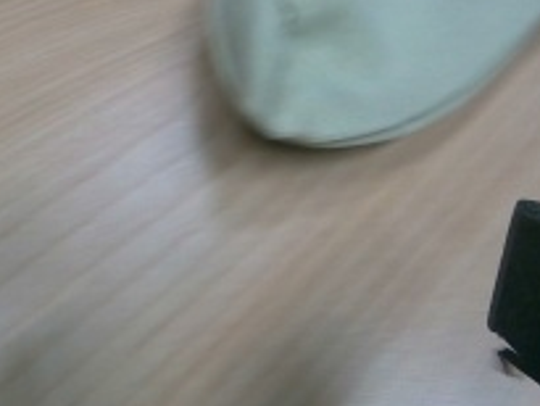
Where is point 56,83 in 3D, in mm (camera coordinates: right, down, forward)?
(-56, -31, 143)

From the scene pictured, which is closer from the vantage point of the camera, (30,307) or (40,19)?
(30,307)

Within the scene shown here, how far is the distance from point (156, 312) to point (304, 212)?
45 millimetres

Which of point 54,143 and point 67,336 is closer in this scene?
point 67,336

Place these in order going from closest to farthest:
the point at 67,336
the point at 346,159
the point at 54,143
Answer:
the point at 67,336
the point at 54,143
the point at 346,159

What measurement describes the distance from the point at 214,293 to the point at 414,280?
0.049m

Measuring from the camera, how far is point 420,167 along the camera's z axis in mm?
160

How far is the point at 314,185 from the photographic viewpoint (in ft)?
0.487

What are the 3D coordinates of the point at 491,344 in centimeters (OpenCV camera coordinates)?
(4.9, 3.2, 14.0)

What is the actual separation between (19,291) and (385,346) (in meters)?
0.081

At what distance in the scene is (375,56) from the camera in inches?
6.90

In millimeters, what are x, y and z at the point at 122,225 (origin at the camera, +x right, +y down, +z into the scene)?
(-34, 5, 129)

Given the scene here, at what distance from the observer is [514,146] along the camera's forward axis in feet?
0.566

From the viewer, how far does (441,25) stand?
18.7 cm

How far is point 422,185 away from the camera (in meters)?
0.157

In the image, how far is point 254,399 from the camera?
11.9cm

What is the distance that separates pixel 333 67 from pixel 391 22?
0.033 m

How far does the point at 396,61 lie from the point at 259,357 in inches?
3.90

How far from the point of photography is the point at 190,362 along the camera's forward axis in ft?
0.389

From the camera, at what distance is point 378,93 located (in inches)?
6.61

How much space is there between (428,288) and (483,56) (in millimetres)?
81

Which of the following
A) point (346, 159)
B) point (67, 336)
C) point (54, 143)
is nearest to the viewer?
point (67, 336)

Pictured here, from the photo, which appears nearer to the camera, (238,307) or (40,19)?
(238,307)
